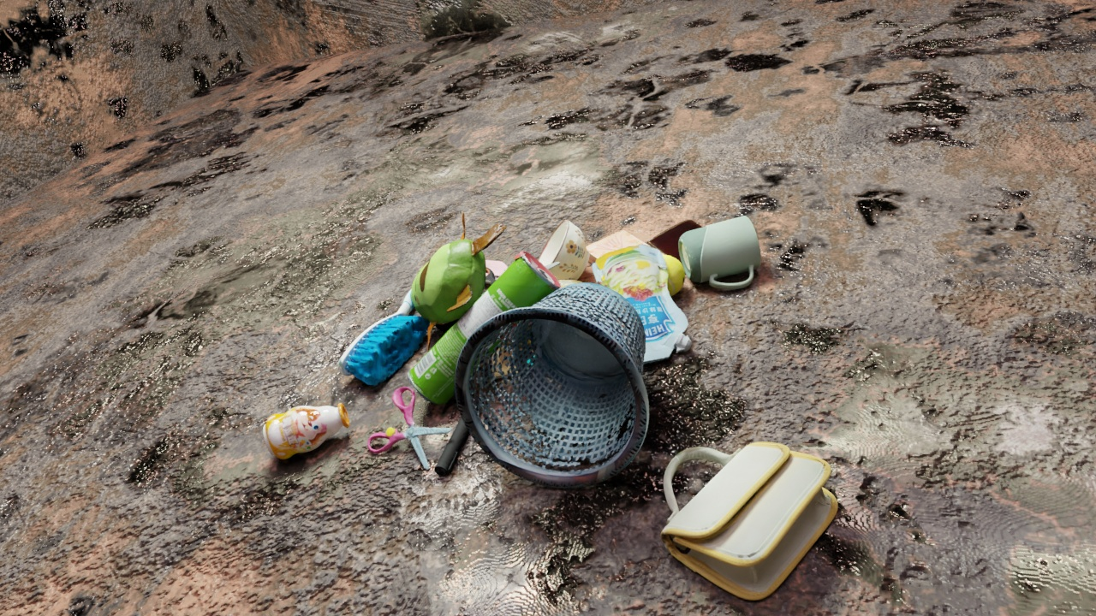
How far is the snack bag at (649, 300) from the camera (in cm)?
111.5
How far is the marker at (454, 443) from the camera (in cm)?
101.8
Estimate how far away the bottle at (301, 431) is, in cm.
106.7
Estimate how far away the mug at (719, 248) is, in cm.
119.3
